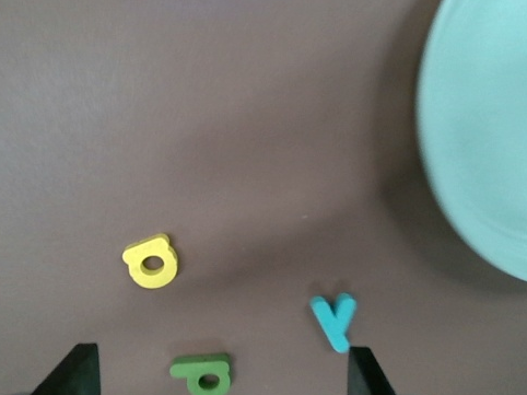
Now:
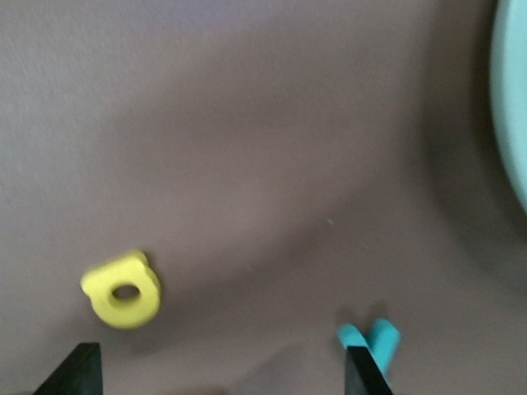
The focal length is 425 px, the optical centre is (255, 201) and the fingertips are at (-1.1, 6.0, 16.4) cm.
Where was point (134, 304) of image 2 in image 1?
[158, 271]
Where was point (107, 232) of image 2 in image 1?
[142, 219]
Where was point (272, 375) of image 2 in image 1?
[260, 333]
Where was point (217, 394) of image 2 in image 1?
[217, 344]
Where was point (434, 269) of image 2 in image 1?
[383, 256]
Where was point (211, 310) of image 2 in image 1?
[215, 279]
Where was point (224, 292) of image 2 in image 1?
[226, 266]
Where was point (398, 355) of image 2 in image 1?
[355, 319]
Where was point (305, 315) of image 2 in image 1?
[285, 287]
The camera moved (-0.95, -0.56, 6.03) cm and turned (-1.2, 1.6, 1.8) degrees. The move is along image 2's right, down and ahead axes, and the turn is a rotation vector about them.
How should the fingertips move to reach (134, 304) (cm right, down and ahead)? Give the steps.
In image 1: (158, 271)
Lens distortion: small
Corrected for the turn = (158, 271) rotated by (1.2, -1.6, -1.8) degrees = (148, 266)
Shift in y = 266 - 304 = -38 px
Pixels from centre = 266 - 201 = 65 px
Depth = (focal length · move down - pixels from centre · move ahead) / shift = (425 · (-0.56) - 65 · 6.03) / (-38) = (-238 - 391.95) / (-38) = -629.95 / (-38) = 16.6 cm
Right of the camera = (x - centre x) · depth / focal length = (134 - 255) · 16.6 / 425 = -4.7 cm
Down from the camera = (y - centre y) · depth / focal length = (304 - 201) · 16.6 / 425 = 4.0 cm
Offset = (right, down, depth) - fingertips = (-4.7, 4.0, 16.6) - (-1.1, 6.0, 16.4) = (-3.6, -2.0, 0.2) cm
Is that point where the fingertips would close? no
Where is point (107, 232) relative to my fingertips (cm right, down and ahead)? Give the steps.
In image 1: (142, 219)
Lens distortion: small
Corrected for the turn = (142, 219) rotated by (1.2, -1.6, -1.8) degrees = (130, 214)
Shift in x = 130 - 107 = 23 px
Pixels from centre = 130 - 255 = -125 px
Depth = (focal length · move right - pixels from centre · move ahead) / shift = (425 · (-0.95) - (-125) · 6.03) / 23 = (-403.75 - (-753.75)) / 23 = 350 / 23 = 15.2 cm
Right of the camera = (x - centre x) · depth / focal length = (107 - 255) · 15.2 / 425 = -5.3 cm
Down from the camera = (y - centre y) · depth / focal length = (232 - 201) · 15.2 / 425 = 1.1 cm
Offset = (right, down, depth) - fingertips = (-5.3, 1.1, 15.2) - (-1.1, 6.0, 16.4) = (-4.2, -4.9, -1.2) cm
Is that point where the fingertips would close? no
